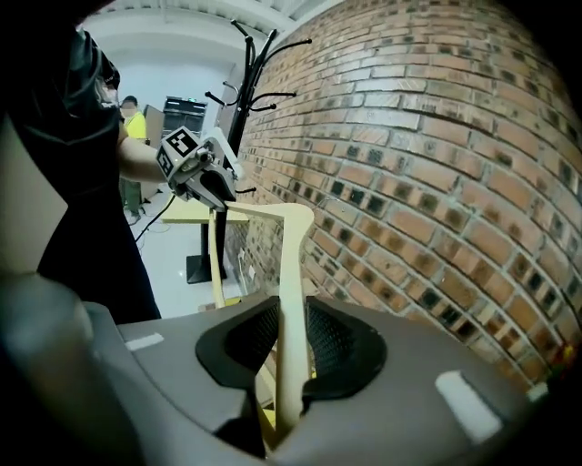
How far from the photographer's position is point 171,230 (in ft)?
5.30

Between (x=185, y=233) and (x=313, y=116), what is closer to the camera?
(x=313, y=116)

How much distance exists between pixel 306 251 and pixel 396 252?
0.33m

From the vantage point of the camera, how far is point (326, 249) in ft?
1.56

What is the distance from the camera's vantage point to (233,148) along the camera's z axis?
1.476 ft

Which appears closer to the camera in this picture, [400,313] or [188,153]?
[188,153]

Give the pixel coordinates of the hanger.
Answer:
[293, 273]

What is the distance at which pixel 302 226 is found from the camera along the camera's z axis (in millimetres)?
170

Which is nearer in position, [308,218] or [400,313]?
[308,218]

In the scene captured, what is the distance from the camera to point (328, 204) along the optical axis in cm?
45.9

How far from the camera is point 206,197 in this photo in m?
0.25

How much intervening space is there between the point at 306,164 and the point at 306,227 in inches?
17.91

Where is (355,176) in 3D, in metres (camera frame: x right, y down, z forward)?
(0.181, -0.162, 0.377)

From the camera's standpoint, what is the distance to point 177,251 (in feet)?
4.52

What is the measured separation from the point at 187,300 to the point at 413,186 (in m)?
1.63

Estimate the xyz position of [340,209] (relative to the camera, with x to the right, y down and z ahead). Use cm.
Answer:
(14.7, -6.5, 42.5)

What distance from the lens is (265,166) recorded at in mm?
818

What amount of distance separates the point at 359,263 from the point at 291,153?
559mm
